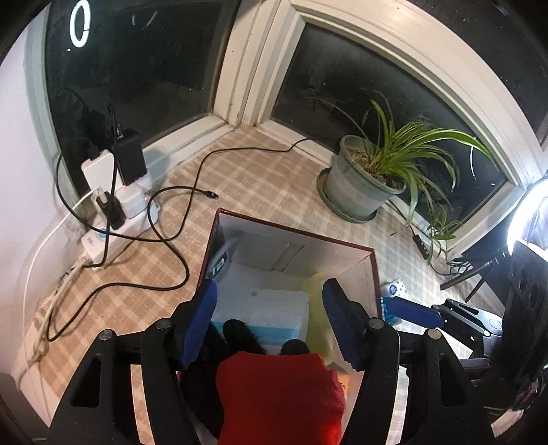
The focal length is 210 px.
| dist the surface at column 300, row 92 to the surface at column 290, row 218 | 0.321 m. |
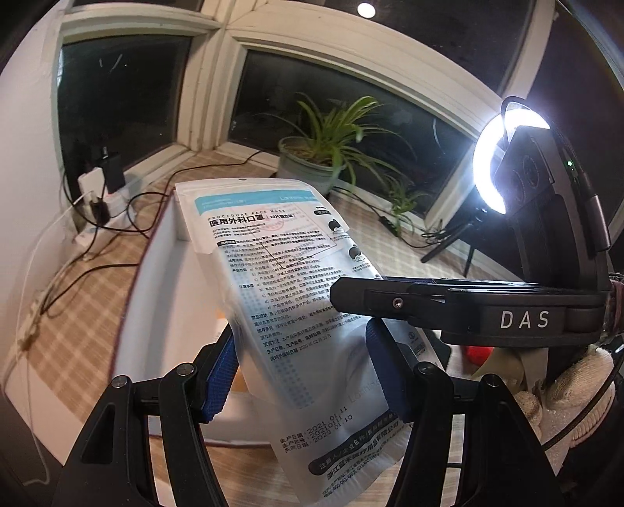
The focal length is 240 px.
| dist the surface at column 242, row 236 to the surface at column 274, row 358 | 0.074 m. |
